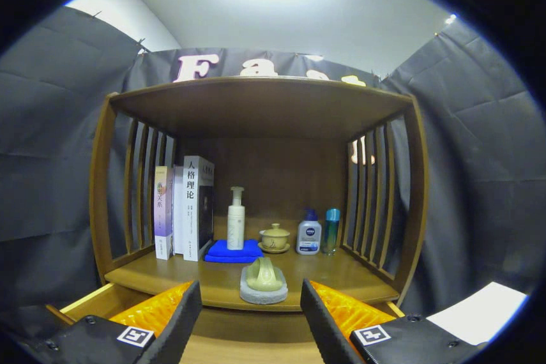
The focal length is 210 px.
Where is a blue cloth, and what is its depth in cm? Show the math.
Location: (219, 255)
Edges: (208, 251), (262, 251)
Size in the image = 262 − 208 = 54 px
Physical size ≈ 12.6 cm
Depth = focal length × physical size / size in the image = 210 × 12.6 / 54 = 49.0 cm
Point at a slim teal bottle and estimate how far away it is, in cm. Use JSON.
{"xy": [333, 214], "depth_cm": 51.0}
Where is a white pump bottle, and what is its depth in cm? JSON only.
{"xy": [236, 214], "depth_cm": 51.7}
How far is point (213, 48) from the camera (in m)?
1.037
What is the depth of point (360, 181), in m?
0.489
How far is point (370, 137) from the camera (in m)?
0.434
